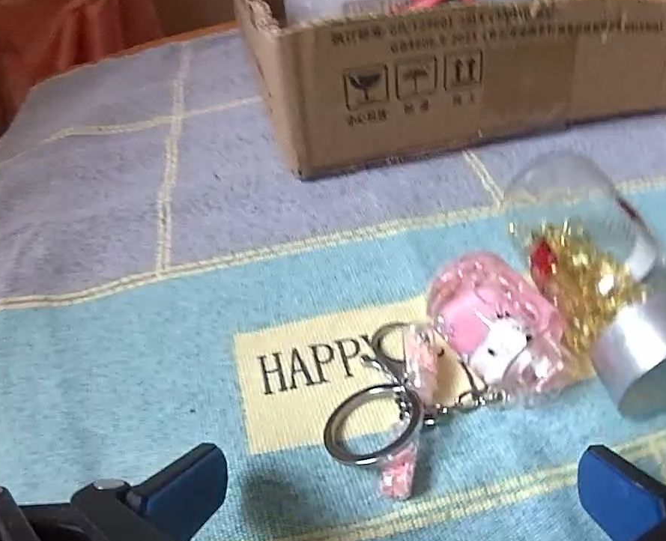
Question: Which is nearer to us in this shot, the spot at column 491, row 333 or the cardboard box at column 483, row 71? Reply in plain English.
Answer: That would be the spot at column 491, row 333.

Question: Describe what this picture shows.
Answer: A pink charm with metal key rings lies on a blue and purple cloth beside a clear dome-shaped item with gold flakes, with a cardboard box behind them and gripper fingers at the bottom edge.

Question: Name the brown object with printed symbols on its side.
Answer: A cardboard box.

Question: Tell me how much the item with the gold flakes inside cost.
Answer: I can't tell its price from the photo.

Question: Estimate depth: pixel column 39, row 303. In millimetres, please. Reply in plain English.
Answer: Approximately 223 mm.

Question: Range to pixel column 631, row 525, in millimetres? Reply in plain English.
Answer: The camera is 97 mm from pixel column 631, row 525.

